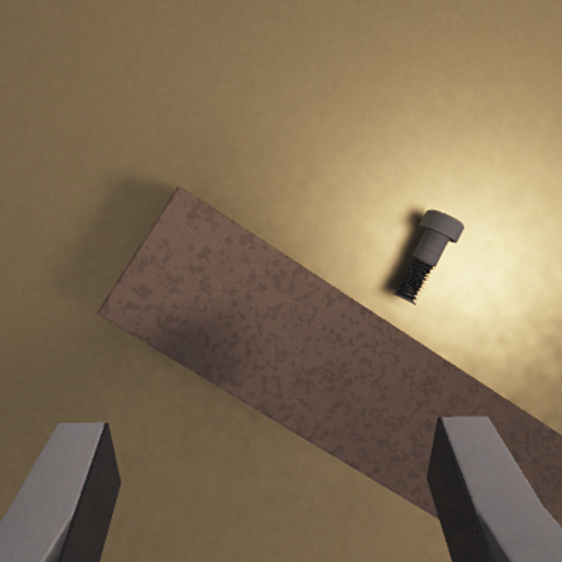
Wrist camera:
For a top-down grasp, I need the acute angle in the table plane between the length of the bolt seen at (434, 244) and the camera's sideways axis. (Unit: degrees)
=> 63
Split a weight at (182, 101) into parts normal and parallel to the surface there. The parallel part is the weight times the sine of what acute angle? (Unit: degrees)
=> 0
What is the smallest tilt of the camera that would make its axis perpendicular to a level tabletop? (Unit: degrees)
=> 10
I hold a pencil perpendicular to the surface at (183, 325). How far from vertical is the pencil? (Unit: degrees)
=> 0
